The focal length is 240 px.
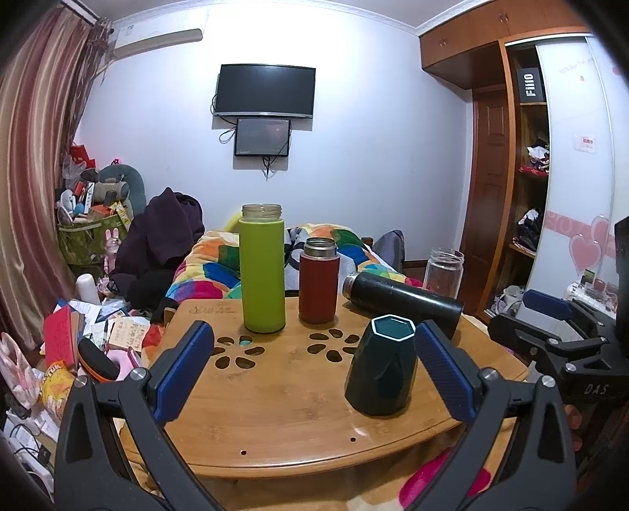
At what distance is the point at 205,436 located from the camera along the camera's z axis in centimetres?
16.0

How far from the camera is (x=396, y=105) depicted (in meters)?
1.799

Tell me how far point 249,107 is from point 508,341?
1.905 metres

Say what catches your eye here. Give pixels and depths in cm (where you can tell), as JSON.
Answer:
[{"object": "red flask", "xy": [319, 281], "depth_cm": 35.2}, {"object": "bamboo table", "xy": [275, 413], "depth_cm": 20.2}, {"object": "black flask", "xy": [400, 302], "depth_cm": 35.7}, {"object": "colourful blanket", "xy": [220, 260], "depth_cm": 84.5}, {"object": "clear glass jar", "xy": [443, 271]}, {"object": "tall green bottle", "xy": [262, 271], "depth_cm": 31.6}]

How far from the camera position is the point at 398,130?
6.203 ft

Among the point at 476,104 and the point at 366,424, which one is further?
the point at 476,104

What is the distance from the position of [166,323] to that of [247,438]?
0.300 m

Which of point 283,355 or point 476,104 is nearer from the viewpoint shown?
point 283,355

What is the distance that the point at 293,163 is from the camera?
1.800m

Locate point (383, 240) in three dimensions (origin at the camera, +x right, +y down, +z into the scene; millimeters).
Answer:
(592, -120, 2021)

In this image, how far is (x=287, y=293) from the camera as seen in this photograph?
0.588 meters

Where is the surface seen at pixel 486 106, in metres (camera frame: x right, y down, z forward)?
(1.802, -1.560, 1.697)

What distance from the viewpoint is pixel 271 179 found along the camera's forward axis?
1.804 m

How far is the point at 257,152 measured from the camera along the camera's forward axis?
5.369ft

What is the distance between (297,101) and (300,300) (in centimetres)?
172.1

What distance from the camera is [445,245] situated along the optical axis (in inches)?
95.93

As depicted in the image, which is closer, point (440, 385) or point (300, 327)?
point (440, 385)

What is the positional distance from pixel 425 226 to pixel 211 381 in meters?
2.446
